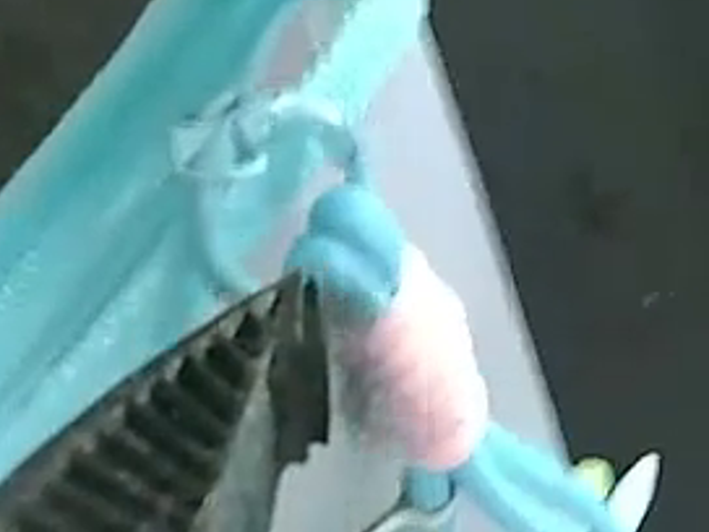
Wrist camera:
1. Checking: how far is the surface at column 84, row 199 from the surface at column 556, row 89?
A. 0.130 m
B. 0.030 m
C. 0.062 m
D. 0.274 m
D
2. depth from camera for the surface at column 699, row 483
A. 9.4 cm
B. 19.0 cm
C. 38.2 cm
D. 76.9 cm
C
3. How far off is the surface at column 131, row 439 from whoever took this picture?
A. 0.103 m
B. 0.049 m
A
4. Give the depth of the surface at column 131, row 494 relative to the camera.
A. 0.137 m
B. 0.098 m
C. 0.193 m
B
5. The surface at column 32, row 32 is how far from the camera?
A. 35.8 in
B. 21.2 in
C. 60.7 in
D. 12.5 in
D
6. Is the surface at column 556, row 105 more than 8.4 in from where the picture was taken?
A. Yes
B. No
A
